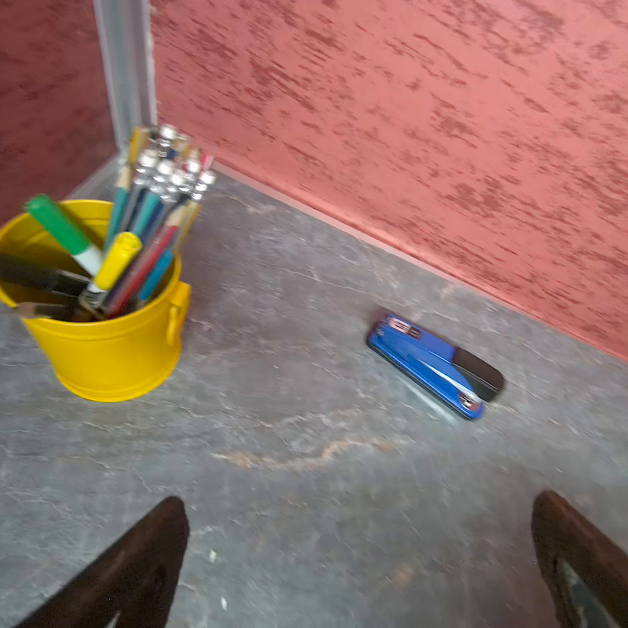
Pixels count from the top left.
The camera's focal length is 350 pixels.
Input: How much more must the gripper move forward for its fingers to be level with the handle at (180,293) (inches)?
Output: Estimated 6.2 in.
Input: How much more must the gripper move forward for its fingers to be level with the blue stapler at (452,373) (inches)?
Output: Estimated 9.7 in.
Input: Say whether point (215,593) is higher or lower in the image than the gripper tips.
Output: Point (215,593) is lower in the image.
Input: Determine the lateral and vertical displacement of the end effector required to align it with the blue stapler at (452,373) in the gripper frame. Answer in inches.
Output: It's 3.9 in to the right and 5.4 in down in the gripper's frame.
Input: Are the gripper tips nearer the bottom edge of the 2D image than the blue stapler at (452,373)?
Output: Yes.
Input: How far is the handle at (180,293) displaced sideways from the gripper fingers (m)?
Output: Maybe 0.122 m to the left.
